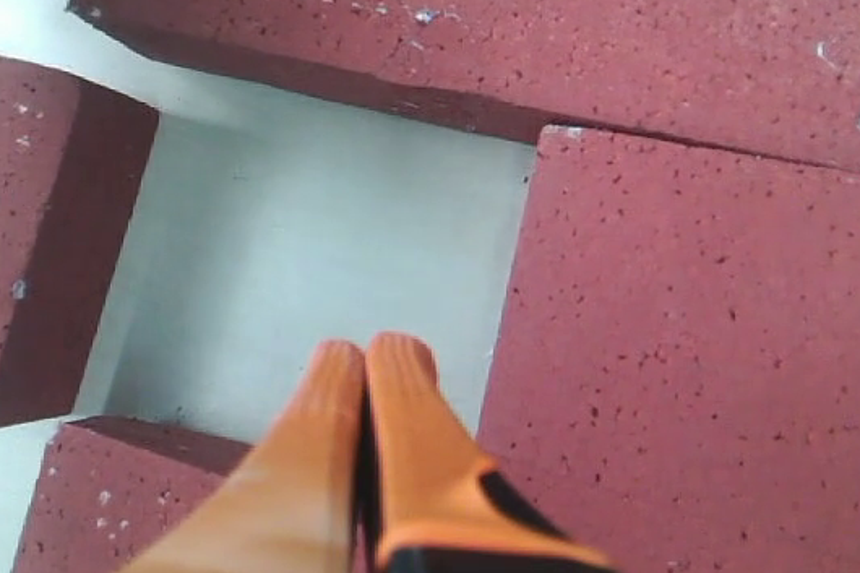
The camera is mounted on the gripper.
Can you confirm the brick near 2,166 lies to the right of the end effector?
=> No
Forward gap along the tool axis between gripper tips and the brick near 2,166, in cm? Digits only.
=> 15.7
